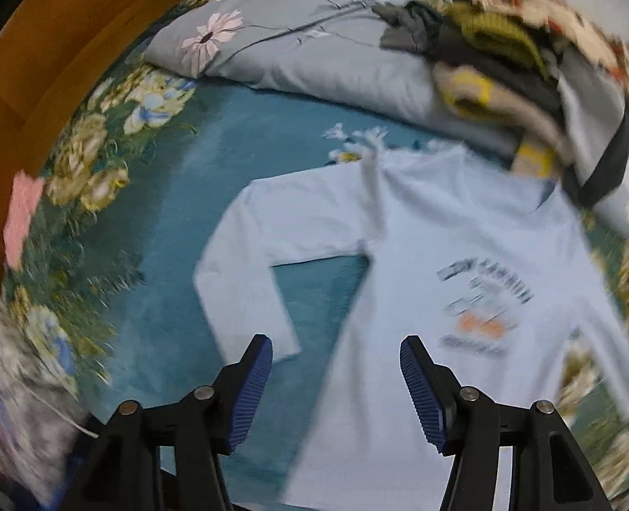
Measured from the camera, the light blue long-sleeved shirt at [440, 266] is 30.5 centimeters away.
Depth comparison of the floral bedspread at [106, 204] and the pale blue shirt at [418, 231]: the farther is the floral bedspread.
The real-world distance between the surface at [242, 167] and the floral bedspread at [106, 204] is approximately 25.7 centimeters.
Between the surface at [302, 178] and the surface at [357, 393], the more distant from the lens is the surface at [302, 178].
